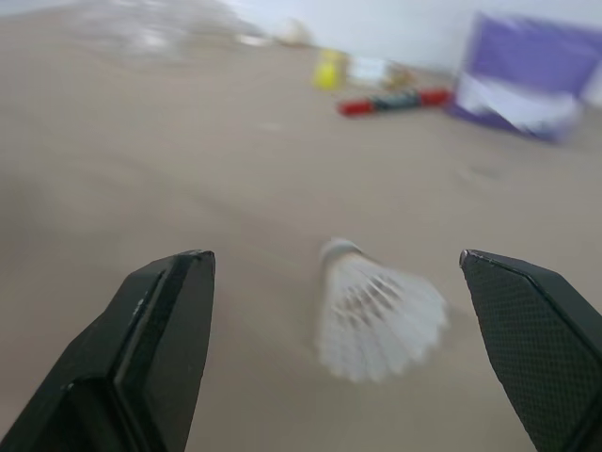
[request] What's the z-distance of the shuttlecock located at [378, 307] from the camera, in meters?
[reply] About 0.218 m
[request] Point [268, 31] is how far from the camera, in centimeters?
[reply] About 63.3 cm
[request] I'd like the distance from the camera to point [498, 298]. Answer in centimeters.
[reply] About 8.5 cm
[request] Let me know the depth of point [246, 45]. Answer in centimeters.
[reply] About 60.6 cm
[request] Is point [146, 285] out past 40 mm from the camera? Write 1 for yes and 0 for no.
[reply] 1
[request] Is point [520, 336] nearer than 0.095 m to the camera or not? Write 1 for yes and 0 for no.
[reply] 1
